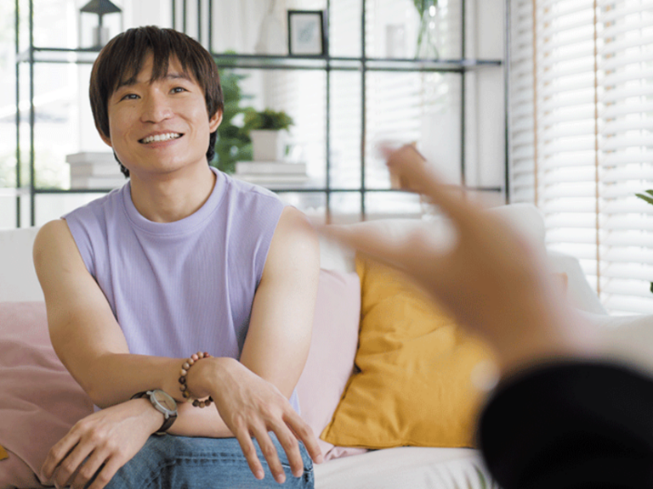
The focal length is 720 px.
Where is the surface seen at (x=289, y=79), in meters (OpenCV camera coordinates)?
(-0.18, -0.79, 3.47)

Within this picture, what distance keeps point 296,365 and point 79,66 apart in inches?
111

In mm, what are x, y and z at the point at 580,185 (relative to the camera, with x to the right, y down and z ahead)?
(914, -213, 2546)

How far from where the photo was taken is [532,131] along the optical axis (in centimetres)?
282

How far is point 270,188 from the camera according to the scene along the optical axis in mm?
2606

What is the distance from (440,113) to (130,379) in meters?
2.11

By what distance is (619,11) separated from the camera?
7.61 ft

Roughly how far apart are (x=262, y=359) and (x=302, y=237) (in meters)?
0.25

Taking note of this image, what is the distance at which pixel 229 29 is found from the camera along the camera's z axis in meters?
3.34

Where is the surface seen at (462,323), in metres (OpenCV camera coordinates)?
(0.05, 0.03, 0.26)

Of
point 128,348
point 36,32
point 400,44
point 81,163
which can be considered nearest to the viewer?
point 128,348

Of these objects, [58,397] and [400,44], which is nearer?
[58,397]

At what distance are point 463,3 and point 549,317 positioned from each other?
9.22ft

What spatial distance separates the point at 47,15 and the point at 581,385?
381 centimetres

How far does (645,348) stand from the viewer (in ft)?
4.56

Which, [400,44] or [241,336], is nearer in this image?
[241,336]

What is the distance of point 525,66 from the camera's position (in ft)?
9.28

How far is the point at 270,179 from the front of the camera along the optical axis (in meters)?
2.58

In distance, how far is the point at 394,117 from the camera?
3155mm

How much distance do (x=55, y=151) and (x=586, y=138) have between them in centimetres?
257

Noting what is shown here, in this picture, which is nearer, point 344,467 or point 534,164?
point 344,467

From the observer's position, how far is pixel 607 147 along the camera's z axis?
2337 mm

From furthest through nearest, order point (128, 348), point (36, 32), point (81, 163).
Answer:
1. point (36, 32)
2. point (81, 163)
3. point (128, 348)
